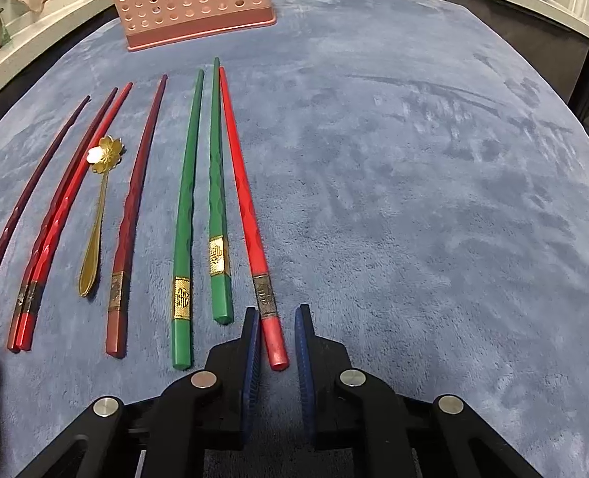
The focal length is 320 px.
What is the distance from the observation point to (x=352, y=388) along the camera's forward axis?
0.231 feet

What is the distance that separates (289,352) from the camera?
0.392 feet

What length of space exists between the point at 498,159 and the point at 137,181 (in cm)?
22.6

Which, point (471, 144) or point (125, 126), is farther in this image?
point (125, 126)

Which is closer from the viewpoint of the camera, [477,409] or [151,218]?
[477,409]

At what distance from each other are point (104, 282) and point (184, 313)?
5.2cm

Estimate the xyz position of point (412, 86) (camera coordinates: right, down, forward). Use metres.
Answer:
(0.095, -0.121, 0.221)

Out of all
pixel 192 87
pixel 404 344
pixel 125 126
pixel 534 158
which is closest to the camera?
pixel 404 344

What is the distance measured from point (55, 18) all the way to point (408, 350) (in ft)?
2.671

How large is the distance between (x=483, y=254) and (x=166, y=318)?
15.0 cm

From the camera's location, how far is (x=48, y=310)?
130 mm

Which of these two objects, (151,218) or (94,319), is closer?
(94,319)

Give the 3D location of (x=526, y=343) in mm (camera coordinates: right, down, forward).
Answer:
(105, 47, 111)

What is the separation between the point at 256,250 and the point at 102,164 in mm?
128

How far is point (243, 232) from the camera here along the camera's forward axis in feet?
0.498

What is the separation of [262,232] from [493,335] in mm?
117

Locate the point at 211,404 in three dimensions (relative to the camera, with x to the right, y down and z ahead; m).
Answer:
(-0.019, 0.040, 0.068)

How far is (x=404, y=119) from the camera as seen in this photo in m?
0.195

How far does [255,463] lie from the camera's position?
3.74 inches

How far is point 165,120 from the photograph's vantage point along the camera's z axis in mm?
209

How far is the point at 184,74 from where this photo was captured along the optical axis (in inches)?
9.84

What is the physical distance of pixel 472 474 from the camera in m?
0.042

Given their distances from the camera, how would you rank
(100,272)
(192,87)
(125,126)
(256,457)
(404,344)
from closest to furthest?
(256,457)
(404,344)
(100,272)
(125,126)
(192,87)
